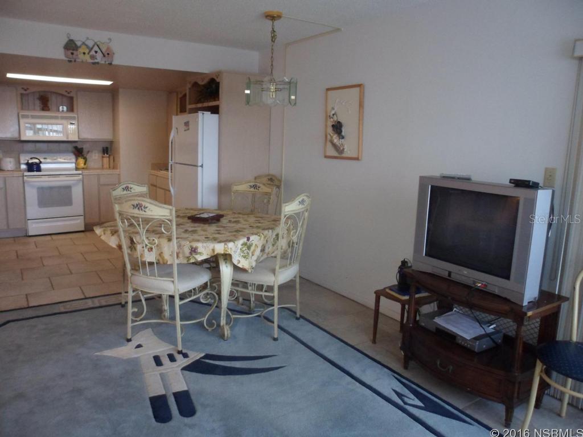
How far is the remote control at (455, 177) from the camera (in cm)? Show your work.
Edges: (440, 175), (471, 177)
Physical size across the line of sight ≈ 18.8 cm
Size in the image = √((471 − 440)² + (177 − 175)²) = 31 px
Focal length ≈ 440 px
Depth = focal length × physical size ÷ size in the image = 440 × 18.8 ÷ 31 = 266.8 cm
